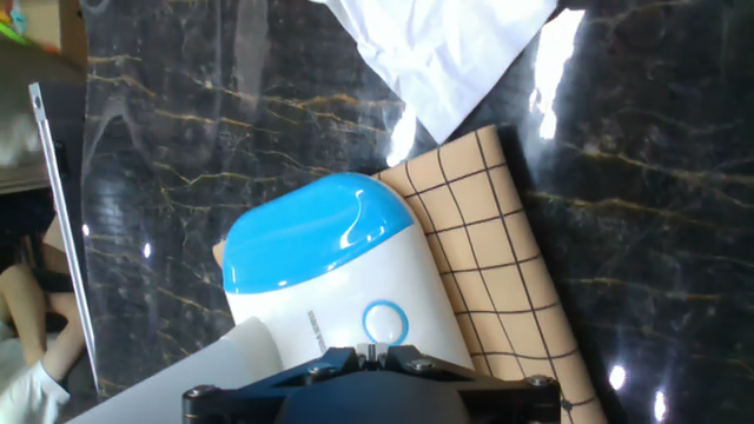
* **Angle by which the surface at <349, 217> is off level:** 16 deg
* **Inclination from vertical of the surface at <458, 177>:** 84 deg
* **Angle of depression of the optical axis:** 56 deg
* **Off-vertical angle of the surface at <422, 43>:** 86 deg
